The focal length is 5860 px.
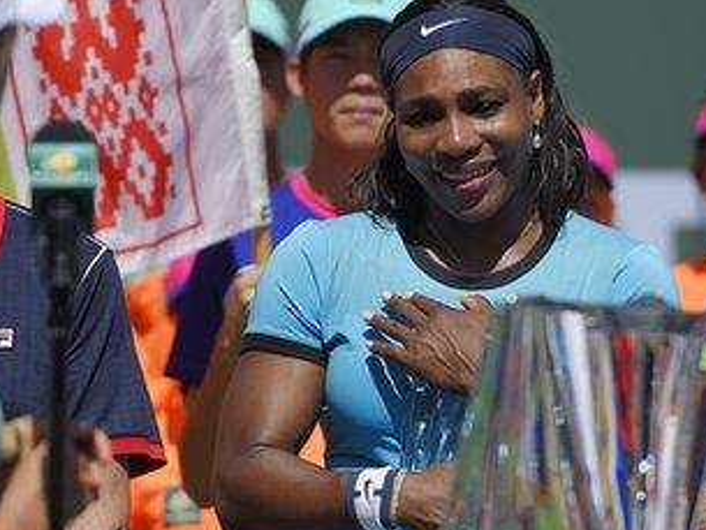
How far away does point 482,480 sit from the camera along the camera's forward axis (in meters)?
8.16

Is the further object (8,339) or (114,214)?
(114,214)

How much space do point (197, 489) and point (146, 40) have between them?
3.67 ft

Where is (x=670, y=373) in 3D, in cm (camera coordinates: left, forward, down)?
(-43, 794, 15)

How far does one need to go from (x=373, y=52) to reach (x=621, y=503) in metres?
6.01

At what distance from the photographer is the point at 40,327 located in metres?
9.85

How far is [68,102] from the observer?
1263cm

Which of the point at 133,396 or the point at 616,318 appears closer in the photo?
the point at 616,318

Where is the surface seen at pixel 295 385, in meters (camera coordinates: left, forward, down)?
(0.10, 10.09, 0.21)

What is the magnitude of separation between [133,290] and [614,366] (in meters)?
7.60

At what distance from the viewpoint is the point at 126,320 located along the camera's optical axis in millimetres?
10218

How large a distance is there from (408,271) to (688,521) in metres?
2.03

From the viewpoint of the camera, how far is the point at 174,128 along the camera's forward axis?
1273cm

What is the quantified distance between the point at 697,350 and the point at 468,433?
46cm

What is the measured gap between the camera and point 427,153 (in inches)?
398

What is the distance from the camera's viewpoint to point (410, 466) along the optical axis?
32.8 feet

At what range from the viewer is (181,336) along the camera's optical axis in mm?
13132

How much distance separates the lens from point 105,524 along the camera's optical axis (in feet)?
32.6

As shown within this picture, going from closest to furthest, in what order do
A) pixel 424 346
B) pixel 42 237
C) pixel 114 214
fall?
pixel 42 237
pixel 424 346
pixel 114 214

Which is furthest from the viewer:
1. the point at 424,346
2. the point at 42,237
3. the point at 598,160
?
the point at 598,160

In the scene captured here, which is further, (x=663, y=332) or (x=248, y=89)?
(x=248, y=89)

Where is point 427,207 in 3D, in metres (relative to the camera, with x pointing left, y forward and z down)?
(-0.13, 10.45, -0.10)

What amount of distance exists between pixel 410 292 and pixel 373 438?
0.85ft
